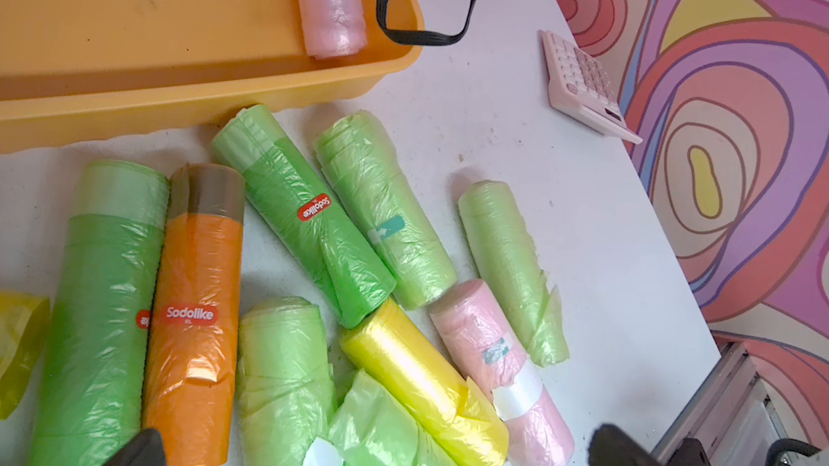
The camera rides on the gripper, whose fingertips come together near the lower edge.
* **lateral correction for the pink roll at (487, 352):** Right
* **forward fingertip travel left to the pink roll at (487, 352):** 16.7 cm
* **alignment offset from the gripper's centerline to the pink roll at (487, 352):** 8.2 cm to the right; 13.3 cm down
